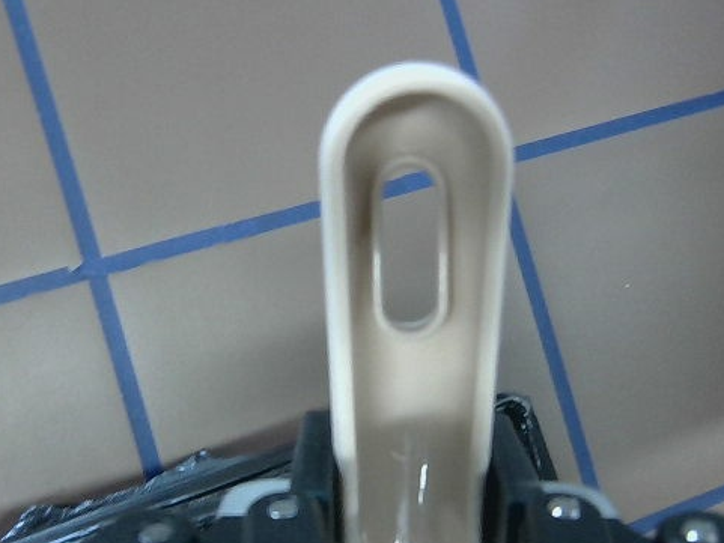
25 inches: is the spot at (598, 337) farther than that from the camera? Return a boolean. Answer: False
How far is the spot at (318, 241) located from the spot at (598, 337) (inches)? Answer: 7.0 inches.
the spot at (286, 0) further than 7 inches from cam
Return a boolean. Answer: True
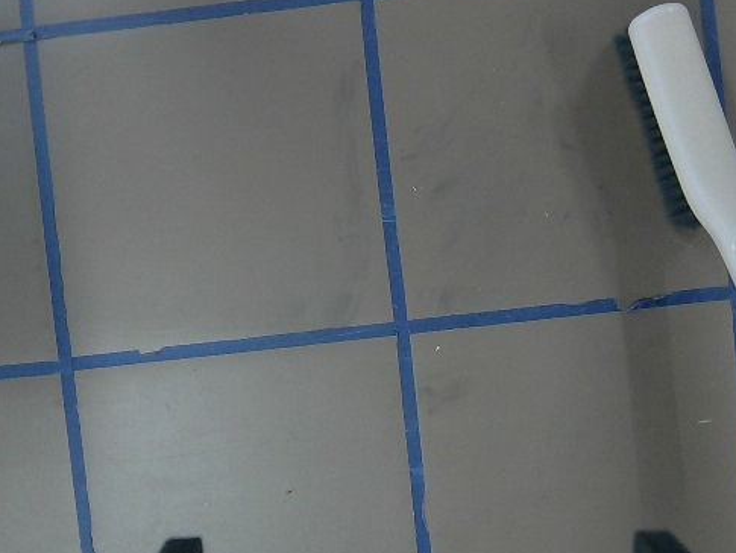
10 inches: is the spot at (434, 477) farther than that from the camera? Return a boolean. Answer: True
How far is the spot at (669, 447) located from the spot at (179, 382) (inches)? Answer: 14.0 inches.
the spot at (85, 366) further than 10 inches from cam
Return a boolean. Answer: True
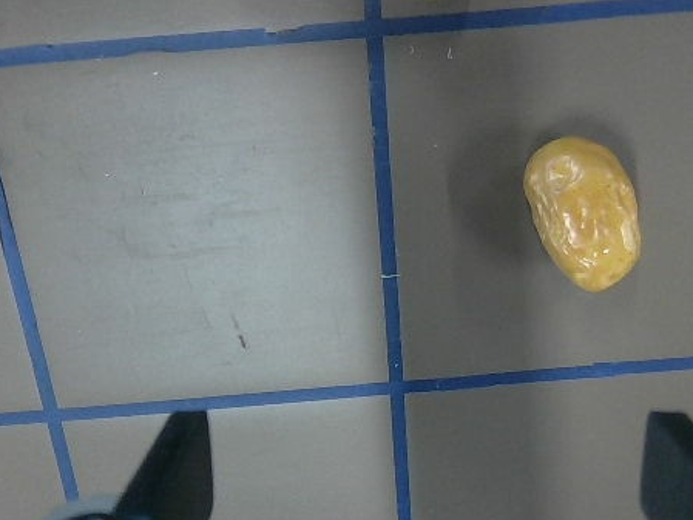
9 inches: is the spot at (642, 88) farther than that from the camera? Return a boolean. Answer: True
How far is the spot at (419, 118) located from the spot at (27, 19) (inches)? Answer: 9.2 inches.
the spot at (281, 113) further than 25 inches from cam
Return a boolean. Answer: False
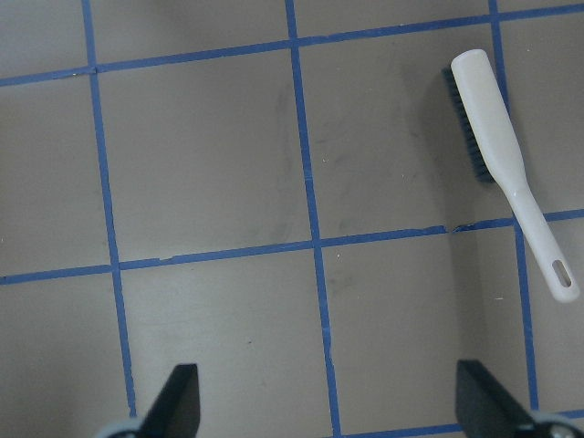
8.2 inches: is the spot at (566, 220) farther than that from the camera? Return a boolean. Answer: True
How far is the spot at (163, 323) located from the spot at (115, 91) (inches)? Answer: 11.2 inches.
the spot at (309, 102) further than 44 inches from cam
Return a boolean. Answer: False
